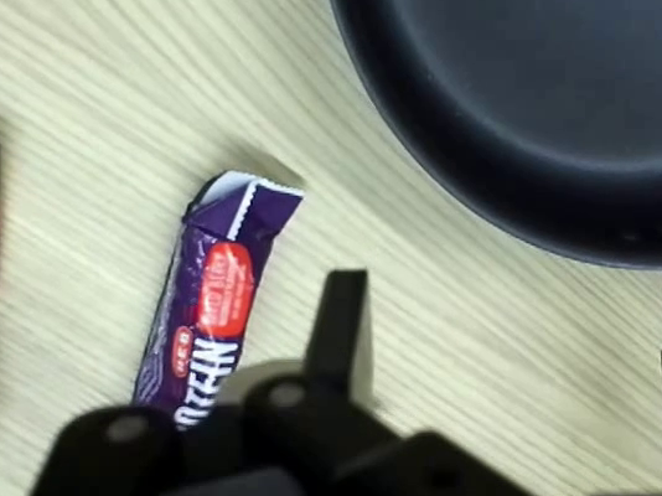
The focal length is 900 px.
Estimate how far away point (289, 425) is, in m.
0.11
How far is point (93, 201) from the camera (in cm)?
36.4
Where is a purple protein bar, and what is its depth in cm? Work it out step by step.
Location: (241, 210)
Edges: (167, 281), (248, 312)
Size in the image = sqrt((248 - 167)^2 + (312 - 281)^2) = 87 px
Actual size ≈ 3.4 cm
Distance = focal length * actual size / size in the image = 900 * 3.4 / 87 = 35.2 cm
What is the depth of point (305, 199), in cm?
38.1
